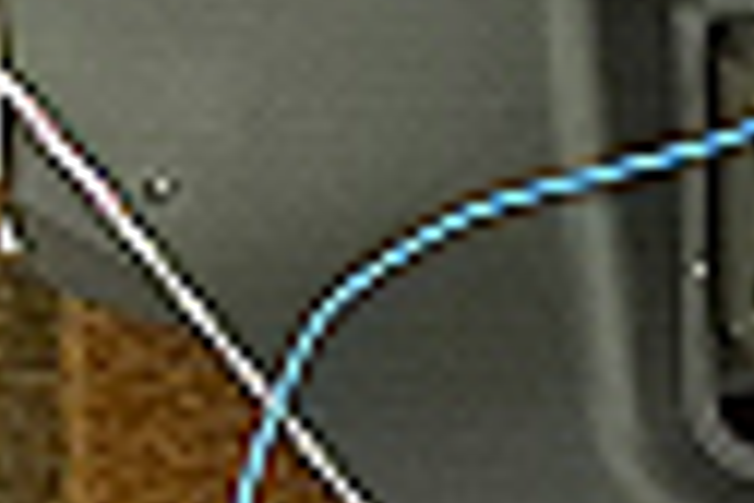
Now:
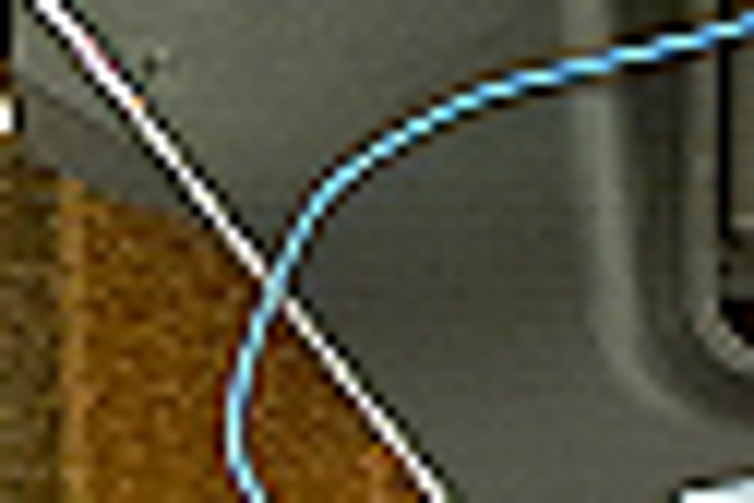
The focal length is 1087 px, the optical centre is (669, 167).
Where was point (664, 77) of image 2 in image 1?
[648, 192]
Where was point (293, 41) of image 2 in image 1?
[290, 162]
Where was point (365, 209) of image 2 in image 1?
[363, 326]
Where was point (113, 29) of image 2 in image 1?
[112, 160]
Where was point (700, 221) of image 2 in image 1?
[695, 329]
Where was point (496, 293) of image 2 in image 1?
[495, 402]
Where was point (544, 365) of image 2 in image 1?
[545, 472]
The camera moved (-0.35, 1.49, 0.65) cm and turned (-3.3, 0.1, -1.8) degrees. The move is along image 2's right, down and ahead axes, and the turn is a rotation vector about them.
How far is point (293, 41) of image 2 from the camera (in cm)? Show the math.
Match in image 1: (290, 162)
Lens distortion: small
Corrected for the turn = (290, 162) rotated by (3.3, -0.1, 1.8) degrees = (288, 87)
Disparity in y = 87 - 41 = 46 px
Pixels from centre = 87 - 167 = -80 px
Depth = (focal length × move down - pixels from centre × move ahead) / disparity = (1087 × 1.49 - (-80) × 0.65) / 46 = (1619.63 - (-52)) / 46 = 1671.63 / 46 = 36.3 cm
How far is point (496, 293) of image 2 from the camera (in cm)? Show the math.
Match in image 1: (495, 402)
Lens distortion: small
Corrected for the turn = (495, 402) rotated by (3.3, -0.1, 1.8) degrees = (489, 332)
Disparity in y = 332 - 293 = 39 px
Pixels from centre = 332 - 167 = 165 px
Depth = (focal length × move down - pixels from centre × move ahead) / disparity = (1087 × 1.49 - 165 × 0.65) / 39 = (1619.63 - 107.25) / 39 = 1512.38 / 39 = 38.8 cm
